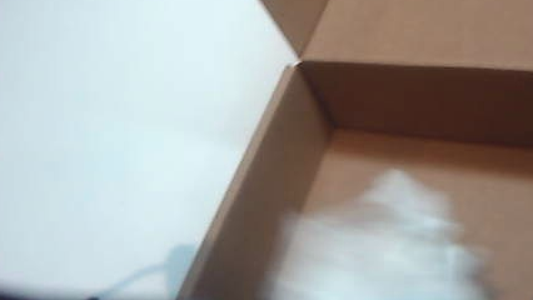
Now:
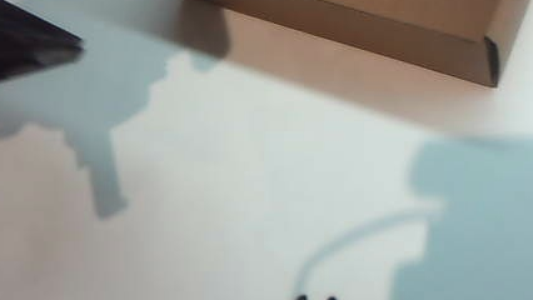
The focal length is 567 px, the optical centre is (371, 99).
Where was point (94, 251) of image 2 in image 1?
out of view
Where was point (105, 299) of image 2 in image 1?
out of view
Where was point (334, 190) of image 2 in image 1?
out of view
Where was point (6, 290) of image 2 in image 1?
out of view
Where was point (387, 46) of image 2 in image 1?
out of view
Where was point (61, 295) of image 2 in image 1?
out of view
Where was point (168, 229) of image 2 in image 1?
out of view
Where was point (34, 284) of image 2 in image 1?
out of view
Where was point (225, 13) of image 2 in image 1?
out of view
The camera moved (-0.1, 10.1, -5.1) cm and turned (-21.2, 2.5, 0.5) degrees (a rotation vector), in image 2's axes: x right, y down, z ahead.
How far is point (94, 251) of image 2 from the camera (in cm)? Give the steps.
Match in image 1: out of view, so can't triangulate
Depth: about 31.8 cm
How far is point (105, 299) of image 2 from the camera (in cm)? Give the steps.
Match in image 1: out of view, so can't triangulate
Depth: about 30.9 cm
